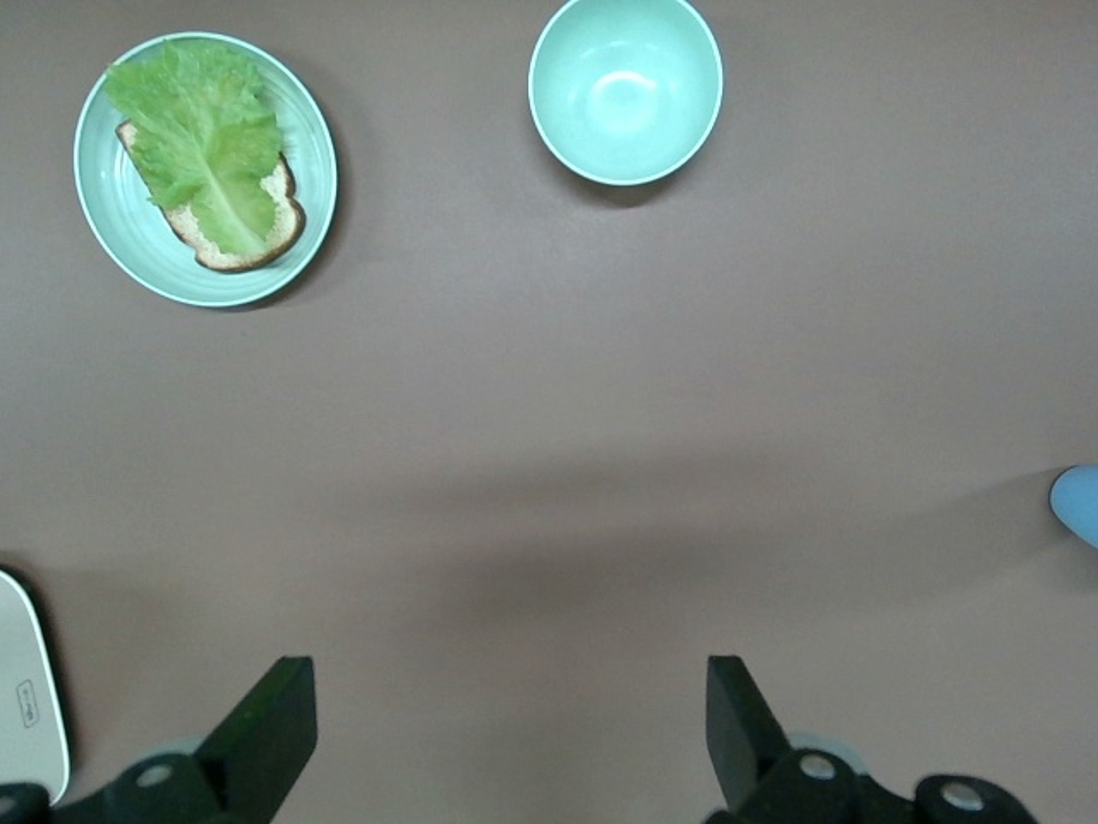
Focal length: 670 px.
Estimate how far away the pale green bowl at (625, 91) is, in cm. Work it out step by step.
Physical span ≈ 13.6 cm
Opposite edges: (529, 93), (723, 93)
Span in pixels = 723 - 529 = 194 px
Distance = focal length * physical span / span in pixels = 670 * 13.6 / 194 = 47.0 cm
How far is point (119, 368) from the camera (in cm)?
54.3
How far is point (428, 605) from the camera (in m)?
0.571
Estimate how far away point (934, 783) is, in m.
0.099
